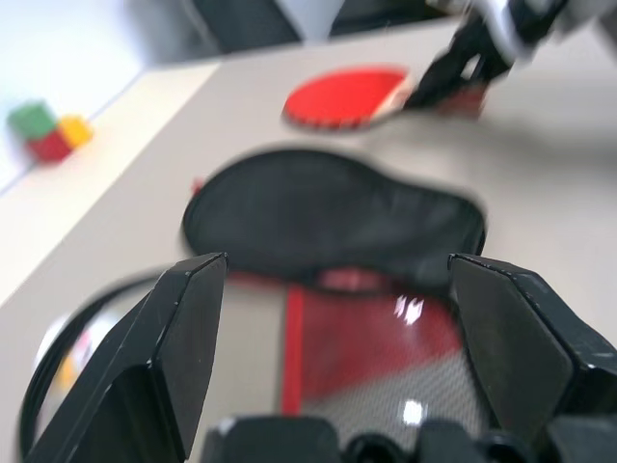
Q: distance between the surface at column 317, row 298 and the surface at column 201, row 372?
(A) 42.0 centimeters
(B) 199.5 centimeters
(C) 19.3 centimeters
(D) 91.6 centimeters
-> C
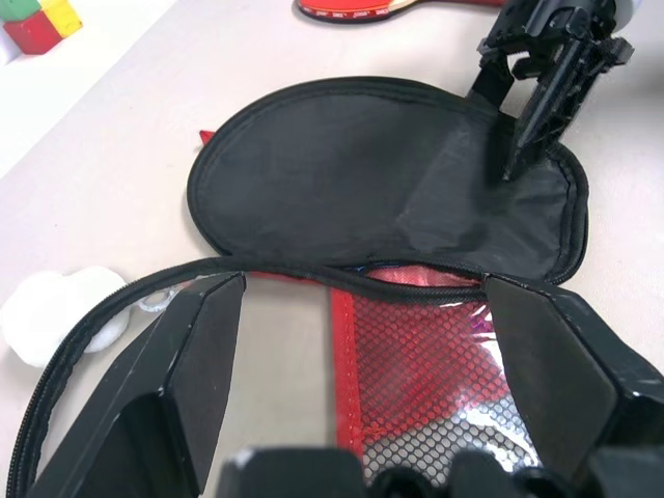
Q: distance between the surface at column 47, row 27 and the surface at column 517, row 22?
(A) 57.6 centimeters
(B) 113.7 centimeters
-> A
